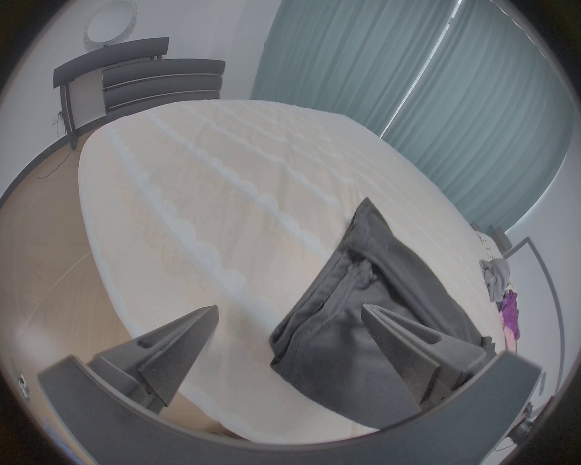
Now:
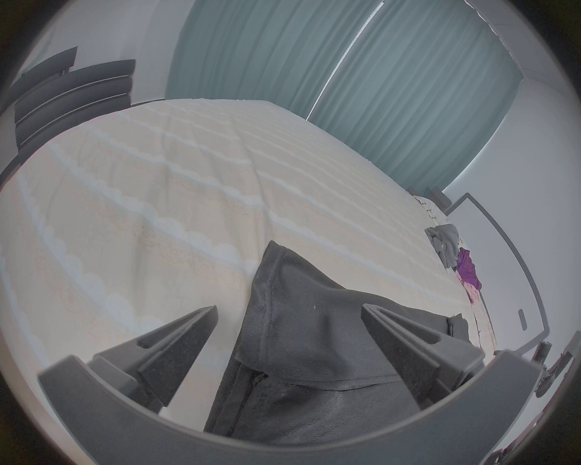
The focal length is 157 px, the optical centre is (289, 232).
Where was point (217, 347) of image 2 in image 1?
[328, 246]
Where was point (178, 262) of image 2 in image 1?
[307, 195]
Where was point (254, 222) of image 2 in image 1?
[351, 193]
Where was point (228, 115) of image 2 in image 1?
[321, 122]
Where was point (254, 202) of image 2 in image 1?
[349, 182]
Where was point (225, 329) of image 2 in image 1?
[333, 238]
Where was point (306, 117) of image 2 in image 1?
[380, 135]
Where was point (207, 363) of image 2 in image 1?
[321, 251]
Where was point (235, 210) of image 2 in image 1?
[338, 182]
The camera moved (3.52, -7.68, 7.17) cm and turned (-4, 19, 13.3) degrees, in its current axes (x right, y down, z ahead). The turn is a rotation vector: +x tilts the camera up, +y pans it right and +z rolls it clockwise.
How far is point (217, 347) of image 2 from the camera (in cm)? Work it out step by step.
In image 1: (328, 246)
Lens distortion: too large to triangulate
Estimated depth ≈ 8.4 cm
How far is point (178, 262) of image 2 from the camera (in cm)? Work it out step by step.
In image 1: (307, 195)
Lens distortion: too large to triangulate
Estimated depth ≈ 10.5 cm
